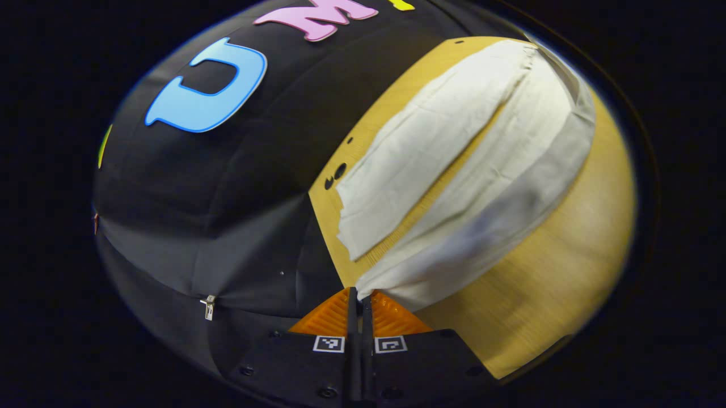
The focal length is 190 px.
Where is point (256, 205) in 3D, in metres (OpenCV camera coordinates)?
(-0.347, -0.008, 0.515)

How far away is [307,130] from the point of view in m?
0.478

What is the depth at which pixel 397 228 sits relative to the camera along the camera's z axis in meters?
0.269

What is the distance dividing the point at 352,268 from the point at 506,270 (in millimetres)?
246

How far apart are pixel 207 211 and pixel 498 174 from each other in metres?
0.669

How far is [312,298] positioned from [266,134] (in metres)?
0.587

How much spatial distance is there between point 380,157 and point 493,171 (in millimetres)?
228

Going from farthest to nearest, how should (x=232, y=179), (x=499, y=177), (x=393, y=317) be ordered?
1. (x=232, y=179)
2. (x=499, y=177)
3. (x=393, y=317)

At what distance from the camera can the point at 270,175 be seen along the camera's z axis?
495 millimetres

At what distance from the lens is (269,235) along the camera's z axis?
21.42 inches

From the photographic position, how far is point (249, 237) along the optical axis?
1.653ft

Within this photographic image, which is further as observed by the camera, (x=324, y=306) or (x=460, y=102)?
(x=460, y=102)

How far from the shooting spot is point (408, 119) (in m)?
0.332

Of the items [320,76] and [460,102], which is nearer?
[460,102]

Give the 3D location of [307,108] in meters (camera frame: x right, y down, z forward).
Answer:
(-0.159, -0.322, 0.431)

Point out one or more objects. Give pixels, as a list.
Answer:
- round wooden table (539,272)

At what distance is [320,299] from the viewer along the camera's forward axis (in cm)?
51.7

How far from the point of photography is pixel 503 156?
0.541 ft
